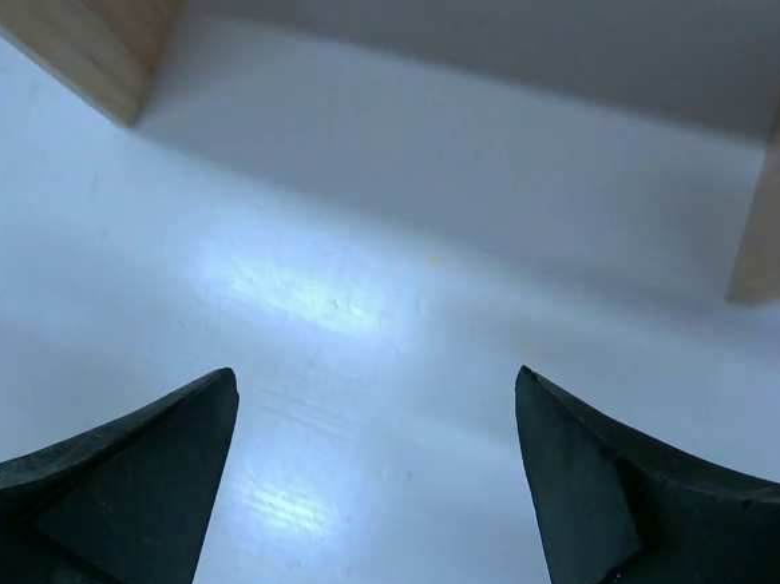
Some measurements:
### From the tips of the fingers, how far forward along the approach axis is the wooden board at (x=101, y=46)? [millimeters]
224

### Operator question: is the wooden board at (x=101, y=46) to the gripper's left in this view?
yes

